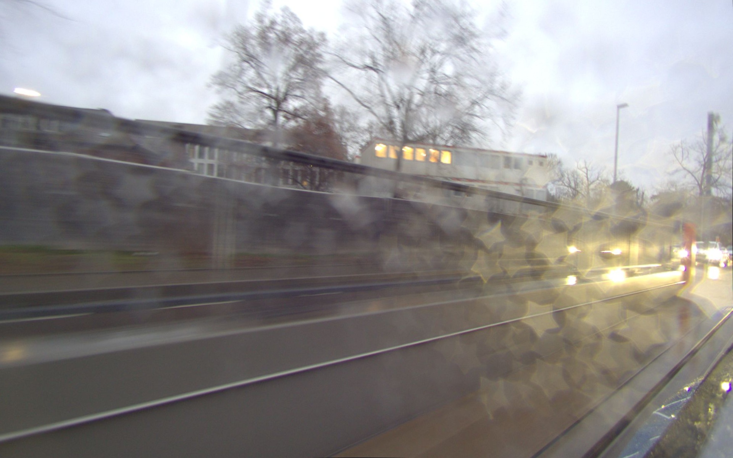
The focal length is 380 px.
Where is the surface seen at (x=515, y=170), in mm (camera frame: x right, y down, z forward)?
(14367, -4864, 35253)

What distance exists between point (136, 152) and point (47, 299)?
95.9 ft

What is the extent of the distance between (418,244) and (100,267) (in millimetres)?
11145

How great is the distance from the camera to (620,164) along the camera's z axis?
85.5 ft

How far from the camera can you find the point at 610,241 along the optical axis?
6260mm

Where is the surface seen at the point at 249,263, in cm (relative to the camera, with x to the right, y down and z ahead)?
(-290, 97, 980)

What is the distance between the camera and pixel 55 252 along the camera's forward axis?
7895mm

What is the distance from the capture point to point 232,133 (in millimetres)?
8887

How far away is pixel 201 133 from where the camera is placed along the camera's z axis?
2.01 m

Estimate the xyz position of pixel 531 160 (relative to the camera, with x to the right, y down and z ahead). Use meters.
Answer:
(16.10, -5.86, 35.90)

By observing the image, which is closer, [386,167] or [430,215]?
[430,215]

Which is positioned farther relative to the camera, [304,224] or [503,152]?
[503,152]

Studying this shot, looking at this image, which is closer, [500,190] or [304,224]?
[304,224]

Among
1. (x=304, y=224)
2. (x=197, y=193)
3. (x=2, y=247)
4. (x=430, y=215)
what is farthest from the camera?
(x=430, y=215)

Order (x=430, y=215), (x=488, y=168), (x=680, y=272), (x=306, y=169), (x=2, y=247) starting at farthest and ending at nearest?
(x=306, y=169), (x=488, y=168), (x=430, y=215), (x=680, y=272), (x=2, y=247)

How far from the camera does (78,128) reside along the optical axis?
31.5 meters

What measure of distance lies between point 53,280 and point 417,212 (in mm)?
11803

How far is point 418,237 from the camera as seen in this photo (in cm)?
1575

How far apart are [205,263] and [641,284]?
8933mm

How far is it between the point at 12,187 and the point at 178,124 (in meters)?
9.05

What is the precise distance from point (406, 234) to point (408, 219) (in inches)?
24.5

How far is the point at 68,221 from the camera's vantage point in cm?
838

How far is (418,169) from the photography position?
109 feet
